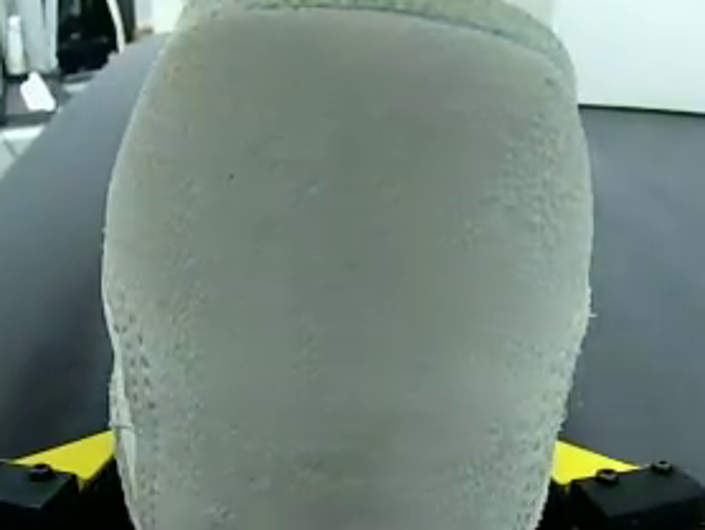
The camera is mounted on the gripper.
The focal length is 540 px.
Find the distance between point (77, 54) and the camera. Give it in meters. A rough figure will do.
2.09m

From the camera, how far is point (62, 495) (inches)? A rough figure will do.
3in

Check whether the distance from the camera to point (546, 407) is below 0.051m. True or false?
False

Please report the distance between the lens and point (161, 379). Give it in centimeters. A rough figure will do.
6cm

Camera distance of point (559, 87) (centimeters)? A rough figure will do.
6cm

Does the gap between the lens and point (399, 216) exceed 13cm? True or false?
False

